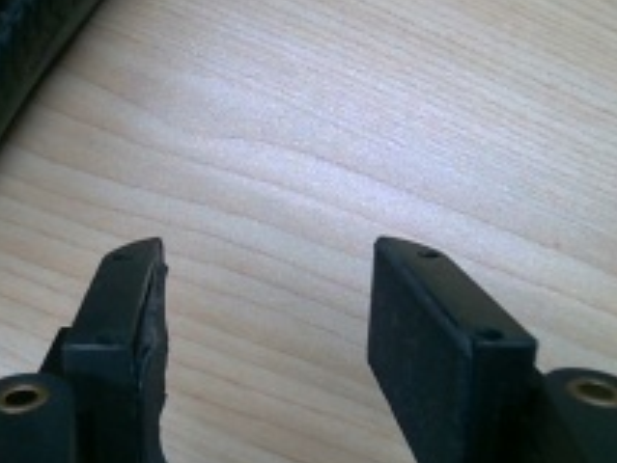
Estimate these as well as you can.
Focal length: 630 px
What distance is point 123,316 from the camera at? Use millimetres.

76

Point 360,73 — depth? Use millimetres.

184

Determine whether point 389,264 or point 105,302 is closer to the camera.

point 105,302

Determine whether point 380,151 is located at a distance greater than 100 millimetres from the camera.

Yes.

Where along the depth axis is point 566,62, counting from the camera? Use millimetres.

194

Please tell me the depth of point 97,41 as seen from the camera. Use millimetres.

176

